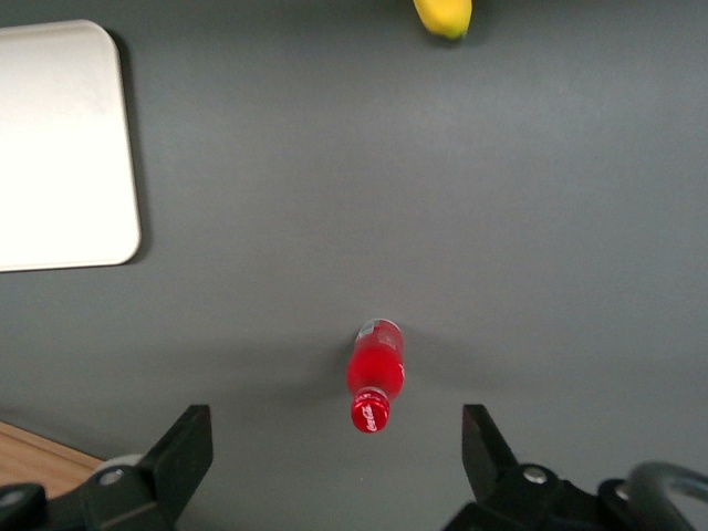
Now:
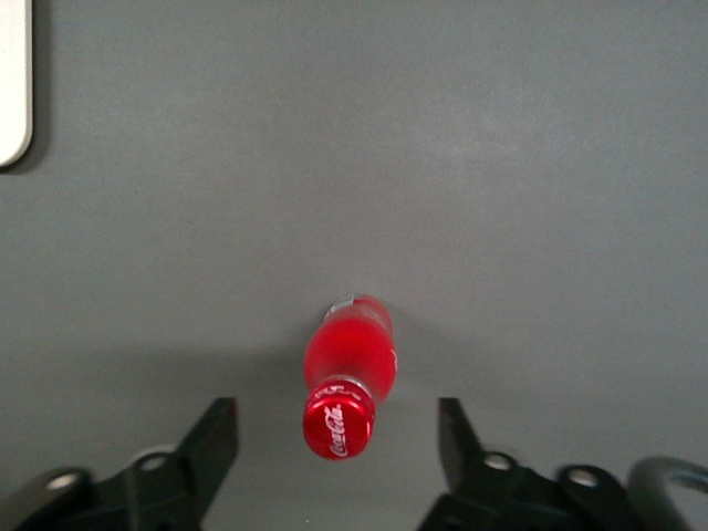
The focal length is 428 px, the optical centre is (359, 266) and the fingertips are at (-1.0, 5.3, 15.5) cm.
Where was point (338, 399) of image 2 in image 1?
[368, 401]
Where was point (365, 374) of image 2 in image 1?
[383, 384]
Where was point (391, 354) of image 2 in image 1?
[399, 367]
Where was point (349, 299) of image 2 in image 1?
[371, 325]
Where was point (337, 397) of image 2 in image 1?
[368, 400]
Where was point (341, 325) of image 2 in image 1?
[367, 352]
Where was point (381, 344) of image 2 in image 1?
[392, 363]
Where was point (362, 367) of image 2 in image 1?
[381, 380]
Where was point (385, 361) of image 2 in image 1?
[395, 373]
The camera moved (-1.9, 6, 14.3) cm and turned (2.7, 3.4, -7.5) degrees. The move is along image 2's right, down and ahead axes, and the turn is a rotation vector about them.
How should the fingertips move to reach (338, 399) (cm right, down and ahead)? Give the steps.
In image 1: (368, 401)
Lens distortion: small, but the point shifts too little to triangulate reliably
Estimated depth ≈ 17.3 cm
Right of the camera = (x − centre x) × depth ÷ focal length = (338 − 359) × 17.3 ÷ 428 = -0.8 cm
Down from the camera = (y − centre y) × depth ÷ focal length = (399 − 266) × 17.3 ÷ 428 = 5.4 cm
From the fingertips = (right, down, depth) − fingertips = (-0.8, 5.4, 17.3) − (-1.0, 5.3, 15.5) = (0.2, 0.1, 1.8) cm
Between the fingers? no
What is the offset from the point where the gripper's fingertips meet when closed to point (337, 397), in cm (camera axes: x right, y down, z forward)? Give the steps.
In image 1: (368, 400)
Lens distortion: small, but the point shifts too little to triangulate reliably
Estimated depth ≈ 17.4 cm
Right of the camera = (x − centre x) × depth ÷ focal length = (337 − 359) × 17.4 ÷ 428 = -0.9 cm
Down from the camera = (y − centre y) × depth ÷ focal length = (397 − 266) × 17.4 ÷ 428 = 5.3 cm
From the fingertips = (right, down, depth) − fingertips = (-0.9, 5.3, 17.4) − (-1.0, 5.3, 15.5) = (0.1, 0.0, 1.9) cm
Between the fingers? no
